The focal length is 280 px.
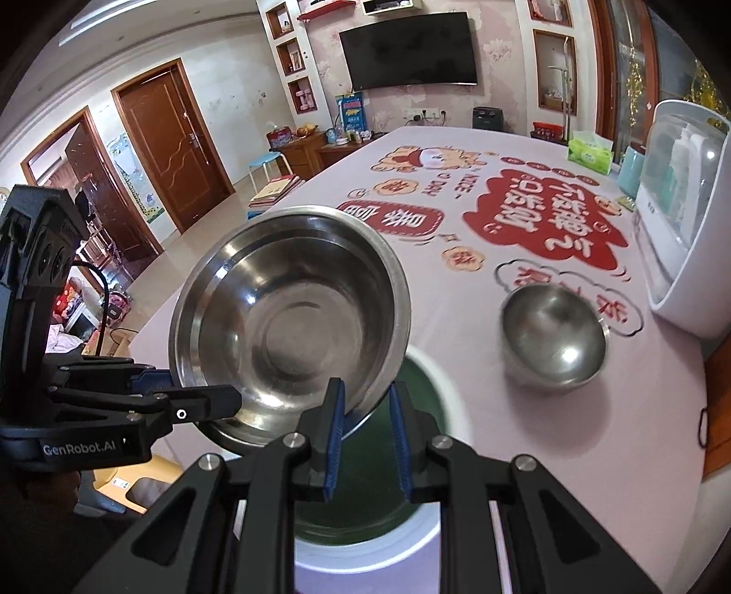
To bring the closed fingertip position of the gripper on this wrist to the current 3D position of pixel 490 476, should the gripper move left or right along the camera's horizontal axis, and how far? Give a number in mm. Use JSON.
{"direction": "right", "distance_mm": 34}

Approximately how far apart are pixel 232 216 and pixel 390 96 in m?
1.957

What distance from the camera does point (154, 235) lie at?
2411 millimetres

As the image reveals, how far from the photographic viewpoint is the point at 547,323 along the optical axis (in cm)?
22.4

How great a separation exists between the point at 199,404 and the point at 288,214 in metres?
0.127

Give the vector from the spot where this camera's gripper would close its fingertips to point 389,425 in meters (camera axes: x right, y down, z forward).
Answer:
(0.016, 0.046, 0.068)

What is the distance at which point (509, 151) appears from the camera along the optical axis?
0.607 m

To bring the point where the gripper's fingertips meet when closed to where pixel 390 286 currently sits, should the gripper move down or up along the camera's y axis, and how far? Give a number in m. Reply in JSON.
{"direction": "up", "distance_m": 0.051}

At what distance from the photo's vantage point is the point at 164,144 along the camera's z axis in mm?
2147

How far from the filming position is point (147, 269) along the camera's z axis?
7.892 ft

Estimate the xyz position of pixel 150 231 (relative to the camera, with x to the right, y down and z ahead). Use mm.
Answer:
(-2434, -935, 2338)

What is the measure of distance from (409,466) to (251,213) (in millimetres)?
1407

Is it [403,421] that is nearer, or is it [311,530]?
[403,421]

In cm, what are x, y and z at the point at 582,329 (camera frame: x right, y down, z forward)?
(19.6, 1.3, 19.9)

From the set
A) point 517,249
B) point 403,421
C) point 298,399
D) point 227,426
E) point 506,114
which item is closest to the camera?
point 403,421

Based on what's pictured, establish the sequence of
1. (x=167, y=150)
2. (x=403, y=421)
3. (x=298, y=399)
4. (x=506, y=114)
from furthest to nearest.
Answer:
(x=167, y=150), (x=506, y=114), (x=298, y=399), (x=403, y=421)

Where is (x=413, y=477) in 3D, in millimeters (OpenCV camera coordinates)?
(13, 45, 68)

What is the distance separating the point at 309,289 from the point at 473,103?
2238mm

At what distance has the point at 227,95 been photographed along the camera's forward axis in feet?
7.687

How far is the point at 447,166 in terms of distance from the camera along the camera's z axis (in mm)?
571

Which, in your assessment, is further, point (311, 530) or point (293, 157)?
point (293, 157)

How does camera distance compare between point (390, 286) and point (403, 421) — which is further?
point (390, 286)

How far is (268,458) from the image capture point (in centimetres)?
6.9

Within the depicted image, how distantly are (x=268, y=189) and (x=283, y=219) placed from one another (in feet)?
4.027

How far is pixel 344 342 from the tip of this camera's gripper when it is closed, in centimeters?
5.2

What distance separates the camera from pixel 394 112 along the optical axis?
1945mm

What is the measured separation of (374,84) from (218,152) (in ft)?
6.999
